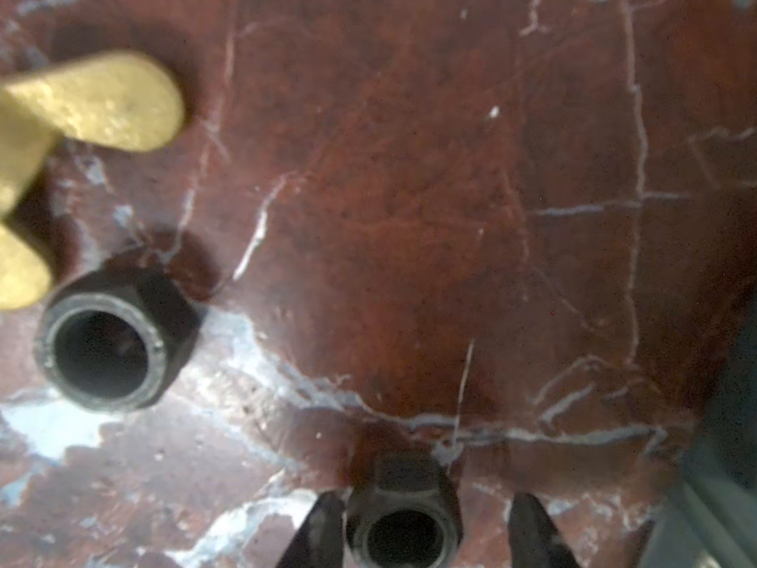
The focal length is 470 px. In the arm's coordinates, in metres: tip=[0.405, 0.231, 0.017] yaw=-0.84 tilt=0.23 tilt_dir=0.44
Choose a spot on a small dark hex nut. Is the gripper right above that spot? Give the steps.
Small dark hex nut: at (405, 530)
Going straight down, the gripper lands at: (428, 511)
Error right in the image ≈ -0.004 m
Error up in the image ≈ -0.003 m
Image right, in the arm's axes = (cos(yaw), sin(yaw)) = (cos(-0.84), sin(-0.84)) = (0.667, -0.745)
Image up, in the arm's axes = (-sin(yaw), cos(yaw)) = (0.745, 0.667)
Move = error right × image right + error up × image up = -0.004 × (0.667, -0.745) + (-0.003) × (0.745, 0.667) = (-0.005, 0.001) m
Target = tip + move = (0.405, 0.231) + (-0.005, 0.001) = (0.400, 0.232) m
Distance to move = √((-0.005)² + 0.001²) = 0.005 m
Lined up (within 0.02 m)? 0.005 < 0.02, so yes
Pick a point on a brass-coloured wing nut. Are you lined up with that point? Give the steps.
Brass-coloured wing nut: at (39, 144)
Going straight down, the gripper lands at: (428, 511)
Error right in the image ≈ -0.056 m
Error up in the image ≈ 0.069 m
Image right, in the arm's axes = (cos(yaw), sin(yaw)) = (cos(-0.84), sin(-0.84)) = (0.667, -0.745)
Image up, in the arm's axes = (-sin(yaw), cos(yaw)) = (0.745, 0.667)
Move = error right × image right + error up × image up = -0.056 × (0.667, -0.745) + 0.069 × (0.745, 0.667) = (0.014, 0.088) m
Target = tip + move = (0.405, 0.231) + (0.014, 0.088) = (0.419, 0.319) m
Distance to move = √(0.014² + 0.088²) = 0.089 m
Lined up (within 0.02 m)? 0.089 ≥ 0.02, so no
